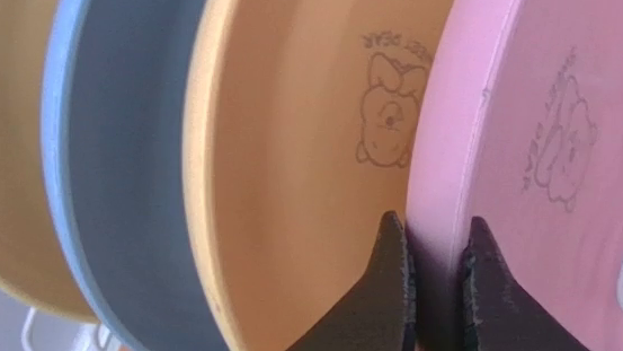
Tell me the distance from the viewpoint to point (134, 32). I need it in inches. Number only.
6.8
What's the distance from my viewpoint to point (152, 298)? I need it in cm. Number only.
18.6
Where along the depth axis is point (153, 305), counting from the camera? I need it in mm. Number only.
186
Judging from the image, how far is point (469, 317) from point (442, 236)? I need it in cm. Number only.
2.6
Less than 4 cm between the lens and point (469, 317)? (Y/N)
N
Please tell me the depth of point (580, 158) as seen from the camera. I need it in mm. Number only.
168
